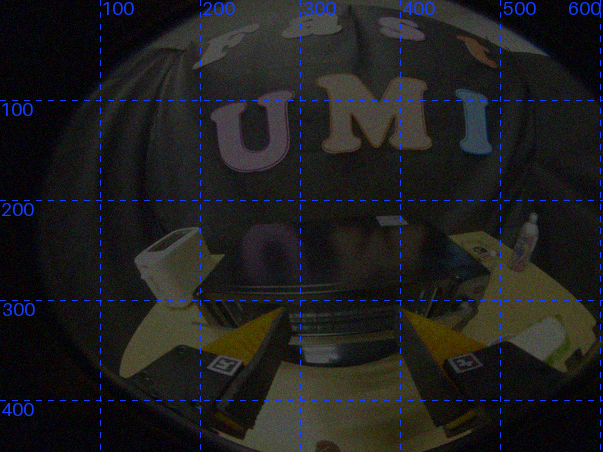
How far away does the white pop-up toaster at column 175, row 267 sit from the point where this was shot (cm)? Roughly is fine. ~41 centimetres
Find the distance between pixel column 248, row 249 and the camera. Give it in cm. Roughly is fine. ~32 centimetres
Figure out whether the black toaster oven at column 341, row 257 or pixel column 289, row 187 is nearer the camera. the black toaster oven at column 341, row 257
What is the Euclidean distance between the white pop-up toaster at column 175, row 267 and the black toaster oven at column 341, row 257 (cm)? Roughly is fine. ~39 centimetres
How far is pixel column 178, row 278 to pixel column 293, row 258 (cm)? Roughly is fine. ~34 centimetres
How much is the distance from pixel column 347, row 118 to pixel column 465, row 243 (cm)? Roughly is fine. ~62 centimetres
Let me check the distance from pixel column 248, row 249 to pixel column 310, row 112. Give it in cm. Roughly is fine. ~47 centimetres
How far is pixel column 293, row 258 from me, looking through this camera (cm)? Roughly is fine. ~27 centimetres
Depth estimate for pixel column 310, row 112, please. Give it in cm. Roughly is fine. ~52 centimetres
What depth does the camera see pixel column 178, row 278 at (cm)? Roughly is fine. ~42 centimetres
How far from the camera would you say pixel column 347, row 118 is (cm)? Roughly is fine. ~51 centimetres
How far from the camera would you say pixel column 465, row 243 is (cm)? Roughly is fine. ~54 centimetres
